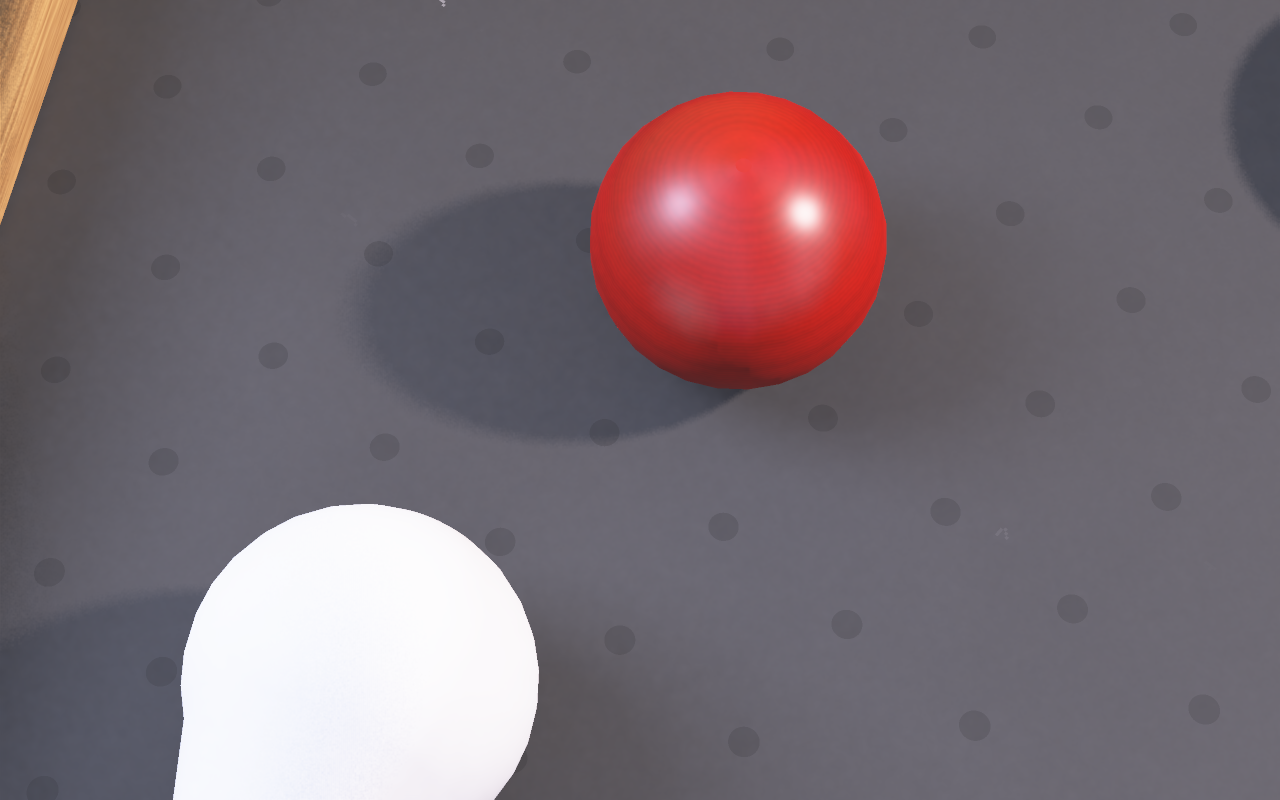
**Question:** Camera distance of the ball at column 738, row 240? [mm]
**Answer:** 331

**Question:** How far is the point at column 522, row 728 from me, looking through this camera? [mm]
**Answer:** 315

**Question:** Checking: how far is the point at column 737, row 82 from my camera right now? [mm]
**Answer:** 389

**Question:** If you stretched a string from the ball at column 738, row 240 straight to the point at column 522, row 728, how long would it be? [mm]
**Answer:** 72

**Question:** Let me know the depth of the point at column 450, row 51. [mm]
**Answer:** 392

**Question:** Estimate, in the real 3D scene, the distance from the point at column 450, row 51 to the point at column 154, row 551. [mm]
**Answer:** 95

